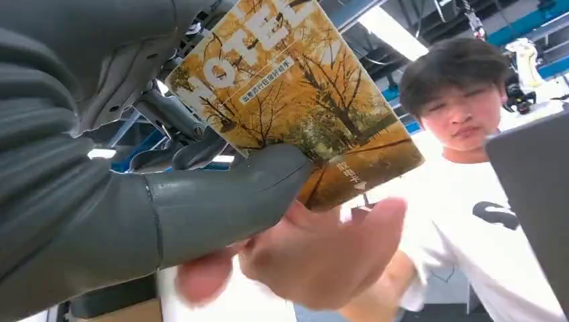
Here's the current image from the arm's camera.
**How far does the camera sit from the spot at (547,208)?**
Roughly 0.137 m

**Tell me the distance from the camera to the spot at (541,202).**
Roughly 0.138 m

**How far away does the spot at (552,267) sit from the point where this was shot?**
Roughly 0.139 m

